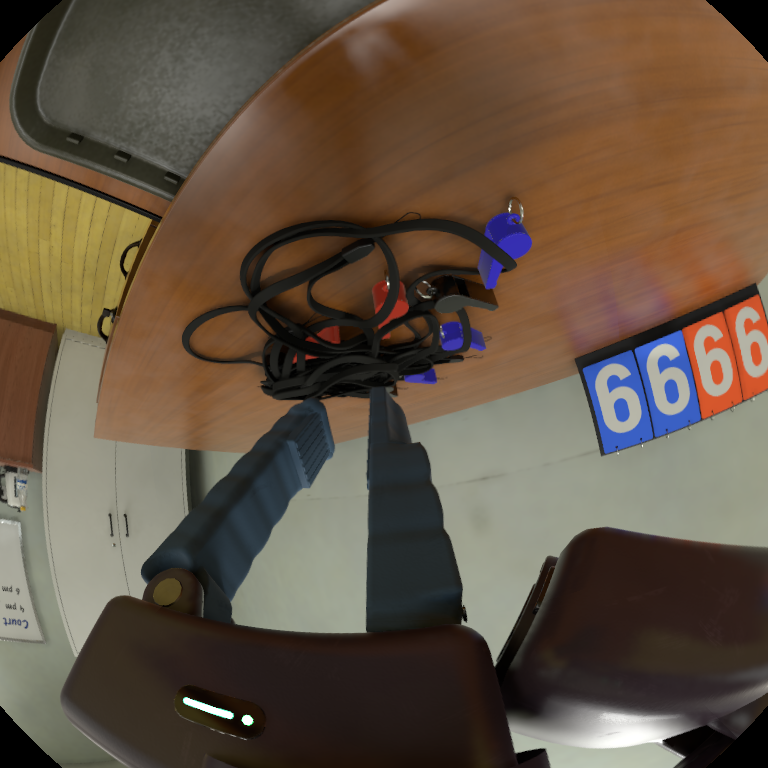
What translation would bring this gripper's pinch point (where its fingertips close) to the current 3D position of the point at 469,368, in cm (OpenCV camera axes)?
(11.2, -3.8, 16.6)

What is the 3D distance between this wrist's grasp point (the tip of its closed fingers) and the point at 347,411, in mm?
283

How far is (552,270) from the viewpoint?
0.597 ft

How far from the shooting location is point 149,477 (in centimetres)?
128.2

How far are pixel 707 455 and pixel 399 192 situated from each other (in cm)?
69.2

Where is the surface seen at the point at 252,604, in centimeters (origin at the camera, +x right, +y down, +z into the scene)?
(-66.9, 112.2, 114.7)

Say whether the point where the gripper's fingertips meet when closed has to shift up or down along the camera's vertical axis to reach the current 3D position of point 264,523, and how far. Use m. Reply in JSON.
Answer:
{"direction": "down", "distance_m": 0.042}

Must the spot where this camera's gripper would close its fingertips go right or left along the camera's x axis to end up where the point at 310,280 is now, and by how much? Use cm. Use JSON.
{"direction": "left", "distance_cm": 3.6}

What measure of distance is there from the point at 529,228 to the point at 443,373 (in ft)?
0.77

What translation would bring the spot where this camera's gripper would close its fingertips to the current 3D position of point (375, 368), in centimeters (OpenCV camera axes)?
(0.0, -3.1, 4.3)

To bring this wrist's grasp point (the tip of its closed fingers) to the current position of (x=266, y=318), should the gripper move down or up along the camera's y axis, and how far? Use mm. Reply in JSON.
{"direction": "up", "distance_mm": 61}

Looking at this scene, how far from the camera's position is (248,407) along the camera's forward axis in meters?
0.38

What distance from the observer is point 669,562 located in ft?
0.10

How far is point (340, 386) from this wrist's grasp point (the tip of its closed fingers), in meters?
0.11

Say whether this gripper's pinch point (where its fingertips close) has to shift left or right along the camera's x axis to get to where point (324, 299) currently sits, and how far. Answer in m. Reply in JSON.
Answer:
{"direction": "left", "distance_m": 0.032}

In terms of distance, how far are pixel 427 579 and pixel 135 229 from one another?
1269mm

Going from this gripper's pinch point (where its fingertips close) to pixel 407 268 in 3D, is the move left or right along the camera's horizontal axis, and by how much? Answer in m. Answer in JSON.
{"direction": "right", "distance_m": 0.021}

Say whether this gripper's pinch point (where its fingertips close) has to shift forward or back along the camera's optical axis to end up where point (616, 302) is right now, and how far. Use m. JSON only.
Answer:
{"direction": "forward", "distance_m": 0.039}

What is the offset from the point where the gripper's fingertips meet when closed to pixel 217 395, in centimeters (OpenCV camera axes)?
(-18.9, -0.5, 12.6)

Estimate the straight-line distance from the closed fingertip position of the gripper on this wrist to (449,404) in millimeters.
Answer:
359
